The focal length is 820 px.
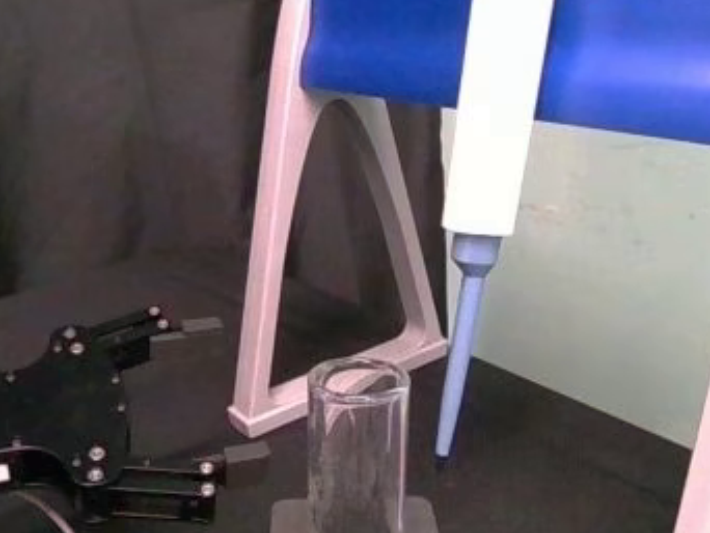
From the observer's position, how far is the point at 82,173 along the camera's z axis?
0.743m

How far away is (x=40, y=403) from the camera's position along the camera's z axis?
1.046 ft

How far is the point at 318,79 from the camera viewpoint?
44.2cm

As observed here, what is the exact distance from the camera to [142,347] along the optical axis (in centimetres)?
36.9

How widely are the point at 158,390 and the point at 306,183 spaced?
364 mm

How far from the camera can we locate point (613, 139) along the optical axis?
77.2 cm

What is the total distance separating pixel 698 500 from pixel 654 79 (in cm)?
14.4

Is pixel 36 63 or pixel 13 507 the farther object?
pixel 36 63

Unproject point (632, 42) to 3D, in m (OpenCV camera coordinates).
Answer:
(0.098, -0.080, 0.298)

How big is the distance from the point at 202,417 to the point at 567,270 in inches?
18.13

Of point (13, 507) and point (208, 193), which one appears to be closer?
point (13, 507)

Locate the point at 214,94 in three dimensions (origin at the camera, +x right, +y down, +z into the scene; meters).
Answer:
(-0.137, -0.168, 0.789)

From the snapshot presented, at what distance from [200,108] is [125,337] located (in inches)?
18.34

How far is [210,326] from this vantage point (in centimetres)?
38.0

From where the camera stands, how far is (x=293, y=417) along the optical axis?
0.521 metres

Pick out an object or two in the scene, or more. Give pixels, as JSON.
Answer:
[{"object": "test tube", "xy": [356, 488]}]

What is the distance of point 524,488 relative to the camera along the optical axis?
454 millimetres

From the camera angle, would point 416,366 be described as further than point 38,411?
Yes
